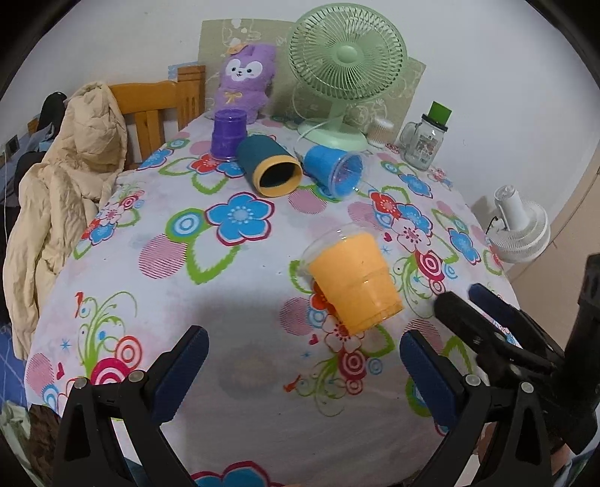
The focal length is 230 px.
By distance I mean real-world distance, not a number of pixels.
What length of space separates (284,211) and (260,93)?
0.37 metres

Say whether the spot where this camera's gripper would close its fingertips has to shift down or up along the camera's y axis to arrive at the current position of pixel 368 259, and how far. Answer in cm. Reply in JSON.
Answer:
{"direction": "up", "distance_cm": 3.7}

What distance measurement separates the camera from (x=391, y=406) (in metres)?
0.17

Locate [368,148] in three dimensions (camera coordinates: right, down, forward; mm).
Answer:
(162, -277, 503)

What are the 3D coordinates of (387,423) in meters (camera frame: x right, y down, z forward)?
(0.074, 0.141, 0.154)

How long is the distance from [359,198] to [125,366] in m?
0.37

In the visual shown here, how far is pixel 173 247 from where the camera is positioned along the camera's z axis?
0.22 m

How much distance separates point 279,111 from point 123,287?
57.6cm

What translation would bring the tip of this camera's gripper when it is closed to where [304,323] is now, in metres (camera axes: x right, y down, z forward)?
(0.002, 0.021, 0.073)

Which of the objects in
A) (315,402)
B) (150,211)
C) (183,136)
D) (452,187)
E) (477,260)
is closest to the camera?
(315,402)

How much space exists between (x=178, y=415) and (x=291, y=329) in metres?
0.12

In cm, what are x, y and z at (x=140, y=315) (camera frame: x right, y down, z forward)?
(-14.9, 5.0, 17.0)

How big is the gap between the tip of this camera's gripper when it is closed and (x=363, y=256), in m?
0.07

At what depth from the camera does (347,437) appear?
0.471ft

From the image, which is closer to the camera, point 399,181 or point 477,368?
point 477,368

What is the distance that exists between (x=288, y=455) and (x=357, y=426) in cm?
6.1

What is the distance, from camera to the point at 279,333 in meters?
0.19

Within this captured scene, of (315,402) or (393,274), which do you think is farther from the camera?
(393,274)

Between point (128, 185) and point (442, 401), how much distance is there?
16.41 inches

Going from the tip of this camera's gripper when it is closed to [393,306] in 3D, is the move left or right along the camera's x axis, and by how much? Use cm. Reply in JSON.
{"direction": "right", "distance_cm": 7.0}

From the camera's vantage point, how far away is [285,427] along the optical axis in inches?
5.64

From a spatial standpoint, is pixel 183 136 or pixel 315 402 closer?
pixel 315 402

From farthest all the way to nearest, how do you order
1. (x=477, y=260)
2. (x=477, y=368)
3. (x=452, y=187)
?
(x=452, y=187) → (x=477, y=260) → (x=477, y=368)

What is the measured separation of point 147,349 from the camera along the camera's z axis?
154 millimetres

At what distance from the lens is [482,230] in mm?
402

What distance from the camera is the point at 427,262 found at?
0.942 feet

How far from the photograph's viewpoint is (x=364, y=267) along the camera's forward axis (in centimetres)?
16.4
